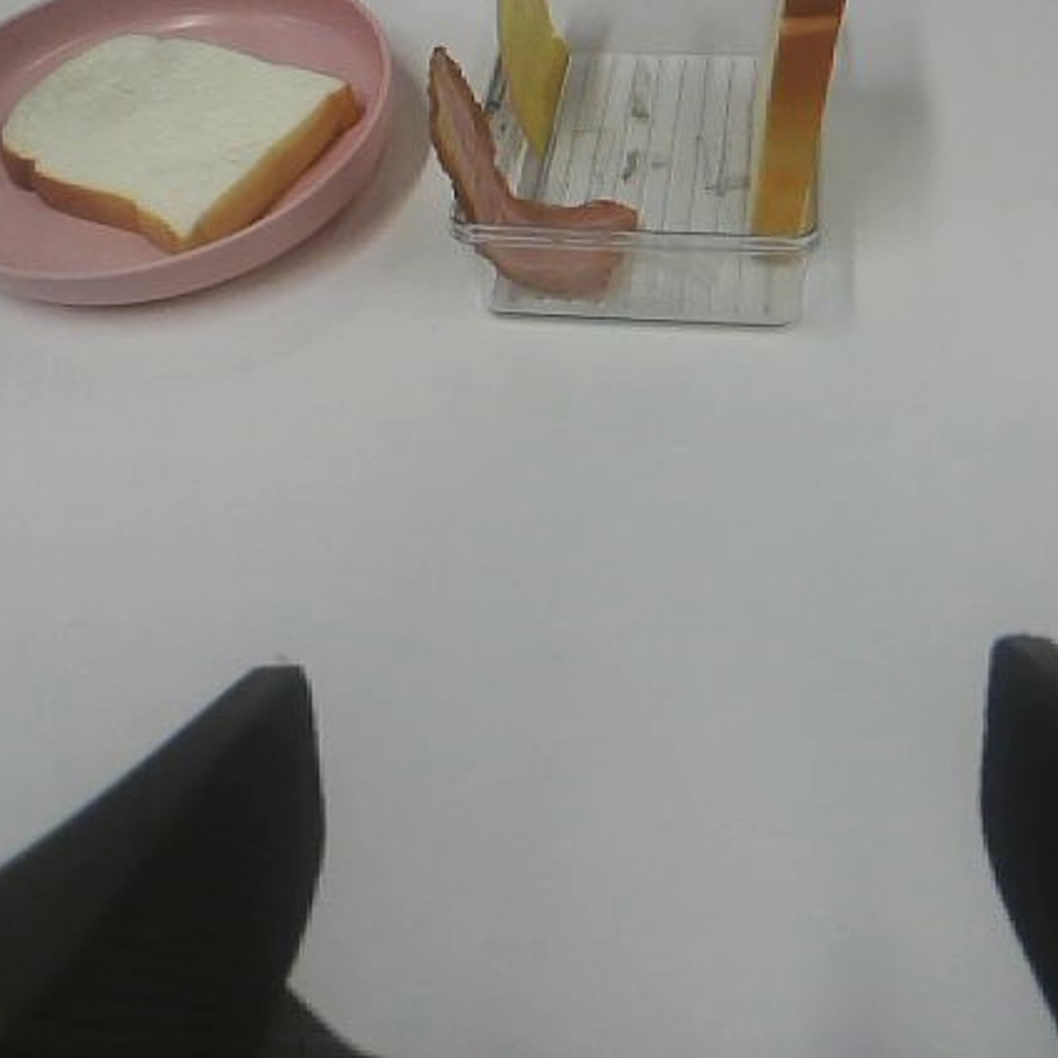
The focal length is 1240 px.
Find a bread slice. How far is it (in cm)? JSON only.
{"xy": [168, 140], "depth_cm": 51.4}
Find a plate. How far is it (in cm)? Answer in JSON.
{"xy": [41, 253], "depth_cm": 50.4}
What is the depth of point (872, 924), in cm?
33.2
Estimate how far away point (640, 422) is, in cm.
44.5
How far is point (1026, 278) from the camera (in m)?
0.481
